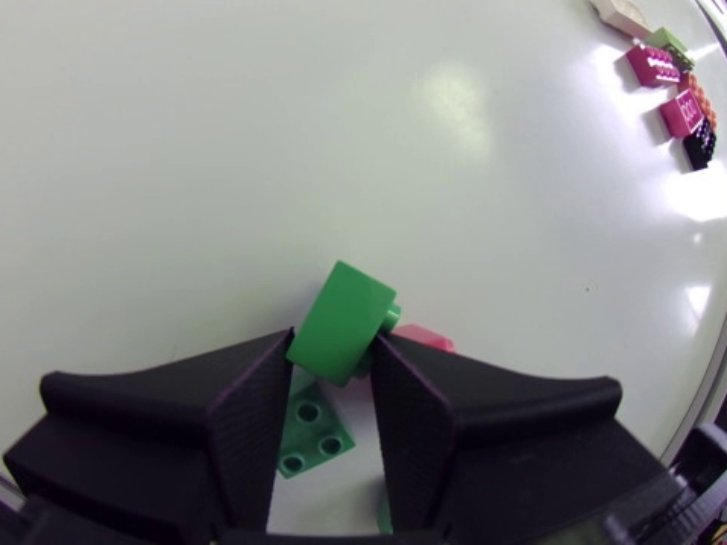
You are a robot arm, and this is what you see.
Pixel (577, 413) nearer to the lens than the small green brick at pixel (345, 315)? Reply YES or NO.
YES.

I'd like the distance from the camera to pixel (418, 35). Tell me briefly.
Depth: 142 millimeters.

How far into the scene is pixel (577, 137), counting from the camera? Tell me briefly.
Maybe 160 millimeters.

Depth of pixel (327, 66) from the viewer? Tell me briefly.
Roughly 134 millimeters.

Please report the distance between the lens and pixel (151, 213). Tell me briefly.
That's 121 millimeters.

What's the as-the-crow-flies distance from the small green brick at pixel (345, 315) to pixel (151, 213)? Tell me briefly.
Straight line: 92 millimeters.

